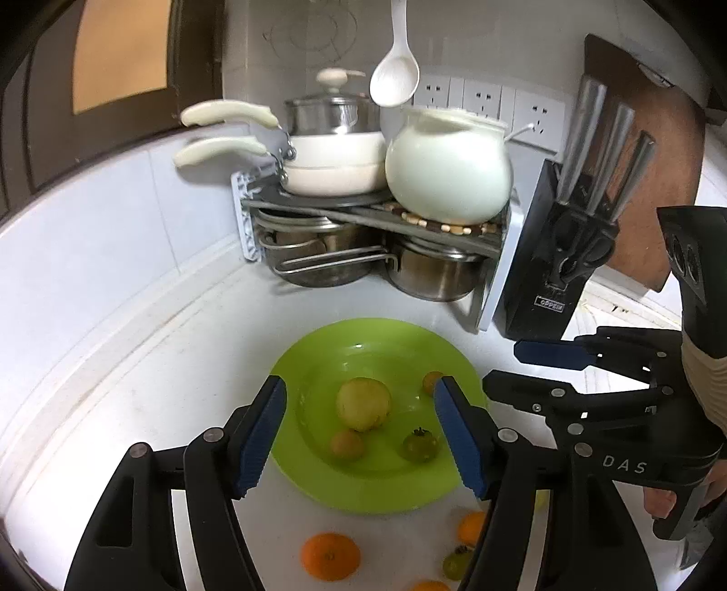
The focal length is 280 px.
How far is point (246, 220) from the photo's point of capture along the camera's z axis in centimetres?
41.7

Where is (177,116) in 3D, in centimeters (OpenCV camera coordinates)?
(-29.2, -30.7, 29.4)

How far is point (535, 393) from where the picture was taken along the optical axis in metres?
0.115

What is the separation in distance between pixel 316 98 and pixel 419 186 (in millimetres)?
190

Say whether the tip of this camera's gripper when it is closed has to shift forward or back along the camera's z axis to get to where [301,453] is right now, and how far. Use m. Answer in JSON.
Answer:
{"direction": "forward", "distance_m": 0.083}

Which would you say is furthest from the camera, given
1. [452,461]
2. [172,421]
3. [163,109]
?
[163,109]

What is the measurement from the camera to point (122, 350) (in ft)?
0.919

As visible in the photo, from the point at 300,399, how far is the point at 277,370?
39mm

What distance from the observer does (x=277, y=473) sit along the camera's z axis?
0.209m

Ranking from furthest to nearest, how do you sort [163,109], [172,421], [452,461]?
[163,109], [172,421], [452,461]

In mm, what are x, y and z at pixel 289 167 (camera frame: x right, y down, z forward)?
(-97, -194, 340)

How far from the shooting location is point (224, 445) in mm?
70

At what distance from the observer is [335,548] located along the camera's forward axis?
13.7 centimetres

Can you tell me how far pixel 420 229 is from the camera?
295 millimetres

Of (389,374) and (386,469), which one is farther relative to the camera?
(389,374)

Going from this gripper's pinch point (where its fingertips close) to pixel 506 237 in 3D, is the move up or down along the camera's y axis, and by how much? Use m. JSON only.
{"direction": "up", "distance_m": 0.106}

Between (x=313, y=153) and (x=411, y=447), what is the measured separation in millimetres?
348

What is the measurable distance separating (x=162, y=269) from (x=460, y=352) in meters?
0.419

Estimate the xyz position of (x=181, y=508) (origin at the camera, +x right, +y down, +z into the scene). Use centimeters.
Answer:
(-16.0, 17.9, 16.4)

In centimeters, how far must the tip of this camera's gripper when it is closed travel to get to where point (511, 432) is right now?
7.5

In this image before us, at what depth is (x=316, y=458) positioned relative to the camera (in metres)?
0.213

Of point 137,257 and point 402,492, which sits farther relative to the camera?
point 137,257

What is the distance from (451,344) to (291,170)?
1.023 feet

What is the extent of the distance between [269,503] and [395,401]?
0.157 metres

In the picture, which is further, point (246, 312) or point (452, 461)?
point (246, 312)

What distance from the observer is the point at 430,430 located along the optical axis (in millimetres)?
242

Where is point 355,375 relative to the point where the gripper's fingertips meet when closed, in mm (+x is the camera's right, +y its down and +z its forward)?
(-5, 36, 162)
